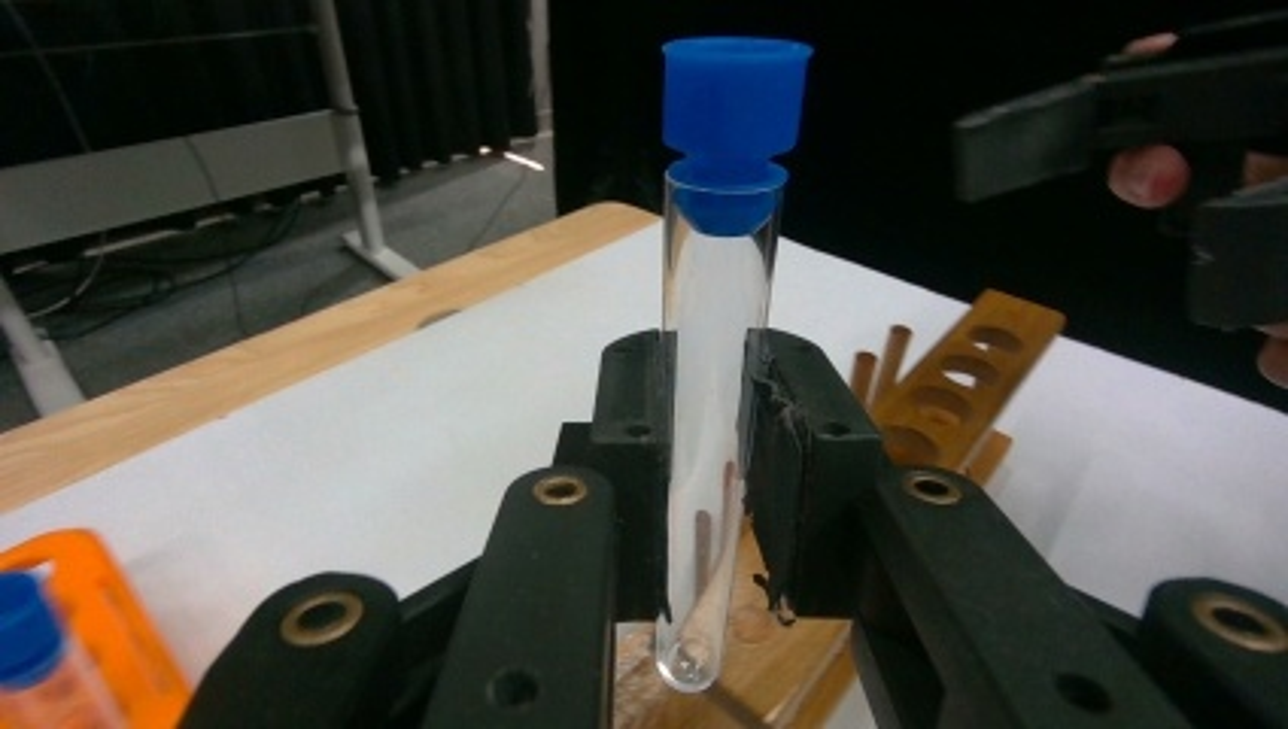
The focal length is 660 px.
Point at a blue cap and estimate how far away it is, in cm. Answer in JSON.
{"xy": [736, 77], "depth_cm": 6.0}
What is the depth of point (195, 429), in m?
0.33
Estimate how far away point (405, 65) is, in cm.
205.3
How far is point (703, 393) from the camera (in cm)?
7.8
